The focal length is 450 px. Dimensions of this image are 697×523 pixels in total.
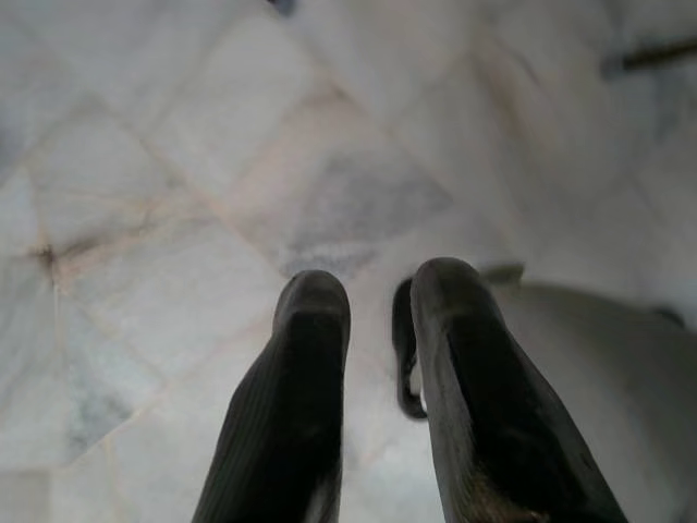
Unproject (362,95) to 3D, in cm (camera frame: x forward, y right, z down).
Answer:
(61.2, 1.5, -22.6)

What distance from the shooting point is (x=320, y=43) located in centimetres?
61.4

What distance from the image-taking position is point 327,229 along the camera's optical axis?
620mm

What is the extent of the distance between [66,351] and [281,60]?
0.53 m

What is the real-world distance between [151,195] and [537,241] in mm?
543

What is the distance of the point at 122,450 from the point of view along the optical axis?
2.117ft

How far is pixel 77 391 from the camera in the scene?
25.59 inches

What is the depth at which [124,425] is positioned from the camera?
25.37 inches

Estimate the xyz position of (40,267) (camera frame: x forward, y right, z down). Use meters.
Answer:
(0.649, -0.457, 0.013)

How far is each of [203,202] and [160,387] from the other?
276 mm

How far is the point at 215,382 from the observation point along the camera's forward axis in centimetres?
63.7

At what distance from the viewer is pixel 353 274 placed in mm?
624

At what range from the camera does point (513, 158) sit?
601mm

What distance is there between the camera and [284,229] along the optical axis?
24.57 inches

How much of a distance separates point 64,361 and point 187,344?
0.19 meters

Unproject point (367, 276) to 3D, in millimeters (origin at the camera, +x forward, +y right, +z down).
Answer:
(623, 23, 25)

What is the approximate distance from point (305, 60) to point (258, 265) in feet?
0.96

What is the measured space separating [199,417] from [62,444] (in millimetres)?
214
